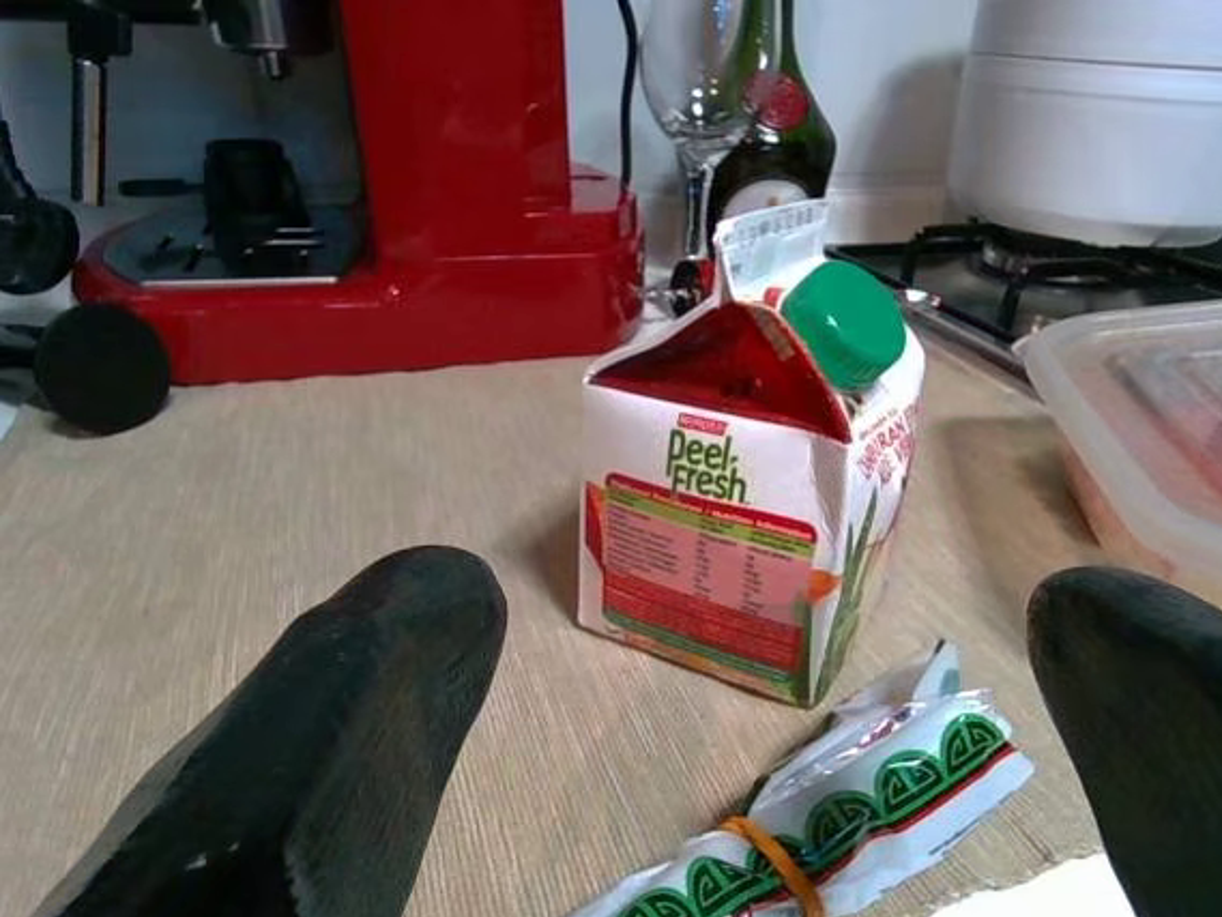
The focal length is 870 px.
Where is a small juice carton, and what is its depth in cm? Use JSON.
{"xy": [742, 505], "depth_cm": 19.9}
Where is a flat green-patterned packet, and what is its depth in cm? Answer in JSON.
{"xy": [754, 894], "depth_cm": 14.3}
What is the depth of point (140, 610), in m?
0.238
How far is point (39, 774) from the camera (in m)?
0.187
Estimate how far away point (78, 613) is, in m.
0.235
